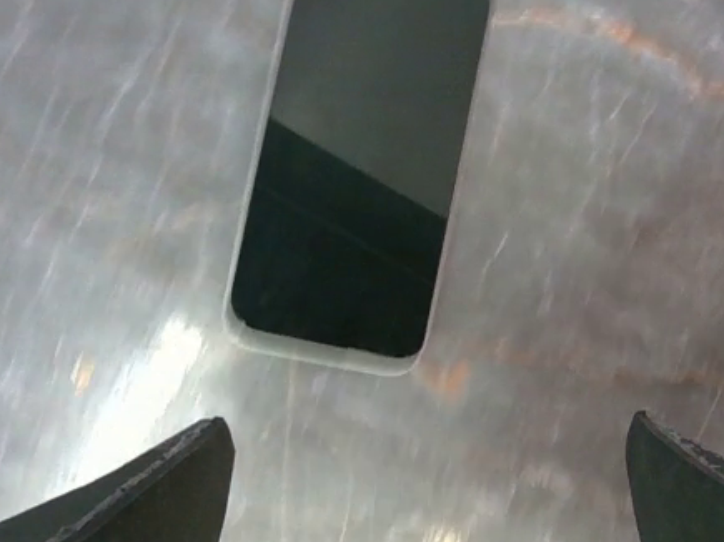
Tell me the along-axis distance from the gripper's tips to the phone at (385, 27). Report lengths in metres. No need to be exact.
Answer:
0.17
Relative to where the hand is now, is the phone at (385, 27) left or right?
Answer:
left
